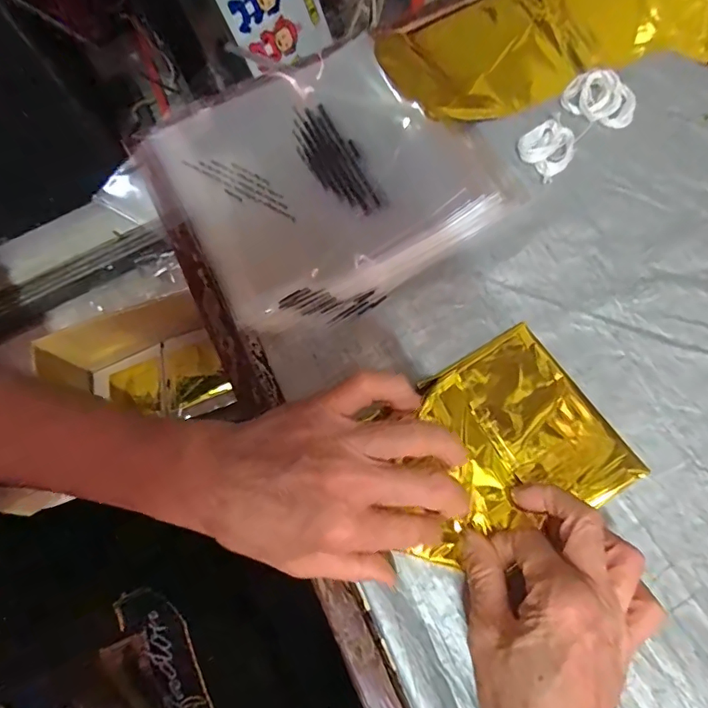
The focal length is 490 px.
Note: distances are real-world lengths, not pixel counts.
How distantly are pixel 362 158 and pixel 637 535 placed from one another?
34.1 cm

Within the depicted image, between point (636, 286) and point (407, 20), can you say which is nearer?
point (636, 286)

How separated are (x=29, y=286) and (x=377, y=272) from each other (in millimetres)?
1047

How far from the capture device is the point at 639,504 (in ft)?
1.06

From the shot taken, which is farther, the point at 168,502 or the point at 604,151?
the point at 604,151

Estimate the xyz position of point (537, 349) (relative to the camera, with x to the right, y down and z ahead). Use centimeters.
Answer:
(13.4, -0.3, 35.9)

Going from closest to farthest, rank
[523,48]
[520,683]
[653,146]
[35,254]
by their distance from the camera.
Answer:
[520,683], [653,146], [523,48], [35,254]

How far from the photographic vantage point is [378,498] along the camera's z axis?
0.25 metres

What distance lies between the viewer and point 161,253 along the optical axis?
3.763 ft

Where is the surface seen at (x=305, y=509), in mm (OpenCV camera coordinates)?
(-24, 76, 242)

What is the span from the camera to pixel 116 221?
1092 mm

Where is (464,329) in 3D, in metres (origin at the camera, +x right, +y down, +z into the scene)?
(0.083, -0.019, 0.370)

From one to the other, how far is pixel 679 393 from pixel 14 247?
1.23 meters

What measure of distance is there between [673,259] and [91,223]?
1.10 metres

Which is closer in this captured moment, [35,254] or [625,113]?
[625,113]

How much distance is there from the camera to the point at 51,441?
0.28 meters

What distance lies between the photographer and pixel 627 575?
27.0cm

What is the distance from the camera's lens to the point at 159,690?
0.25 m

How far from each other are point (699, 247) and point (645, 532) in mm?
218

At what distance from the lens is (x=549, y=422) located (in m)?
0.34

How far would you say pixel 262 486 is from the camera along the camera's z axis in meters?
0.25

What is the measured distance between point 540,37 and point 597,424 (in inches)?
14.00

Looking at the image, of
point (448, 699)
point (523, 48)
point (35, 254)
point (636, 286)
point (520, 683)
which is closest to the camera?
point (520, 683)
